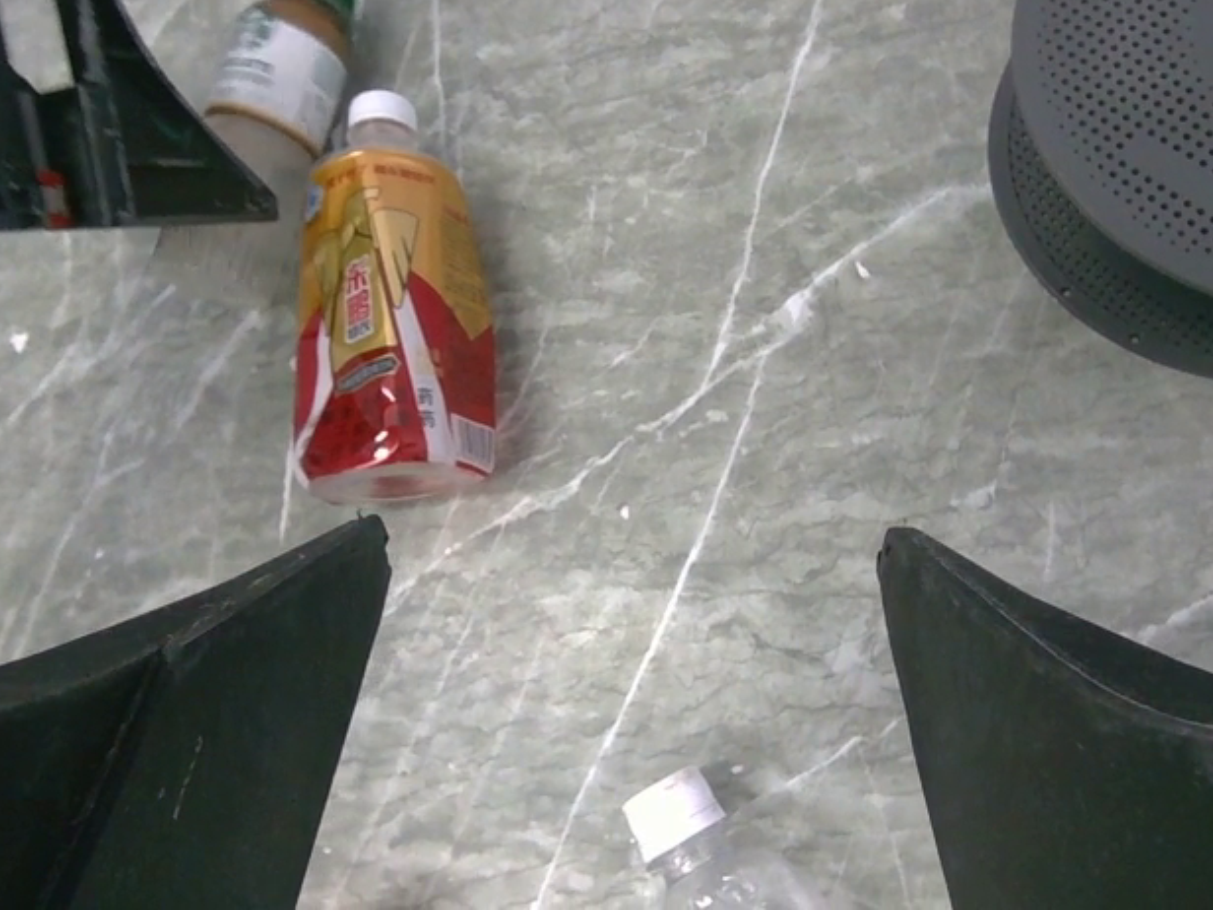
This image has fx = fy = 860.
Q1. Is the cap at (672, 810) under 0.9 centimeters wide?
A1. no

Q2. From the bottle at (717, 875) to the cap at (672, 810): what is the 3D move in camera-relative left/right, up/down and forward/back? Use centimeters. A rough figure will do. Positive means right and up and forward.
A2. -2, 3, -2

